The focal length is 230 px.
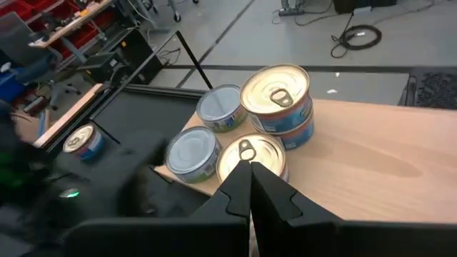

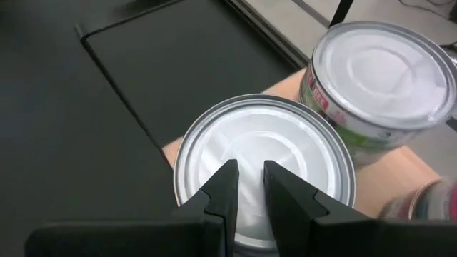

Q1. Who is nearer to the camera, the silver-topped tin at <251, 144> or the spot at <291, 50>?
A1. The silver-topped tin at <251, 144>.

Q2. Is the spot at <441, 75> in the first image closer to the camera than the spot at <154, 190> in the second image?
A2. No.

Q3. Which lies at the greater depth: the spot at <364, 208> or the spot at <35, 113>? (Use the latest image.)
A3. The spot at <35, 113>.

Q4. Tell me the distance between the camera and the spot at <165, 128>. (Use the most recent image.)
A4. 275 millimeters.

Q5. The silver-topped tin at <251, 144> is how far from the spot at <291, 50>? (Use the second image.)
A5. 237 millimeters.

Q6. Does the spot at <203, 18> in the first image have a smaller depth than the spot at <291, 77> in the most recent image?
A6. No.

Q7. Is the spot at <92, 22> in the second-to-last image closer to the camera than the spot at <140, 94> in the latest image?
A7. No.

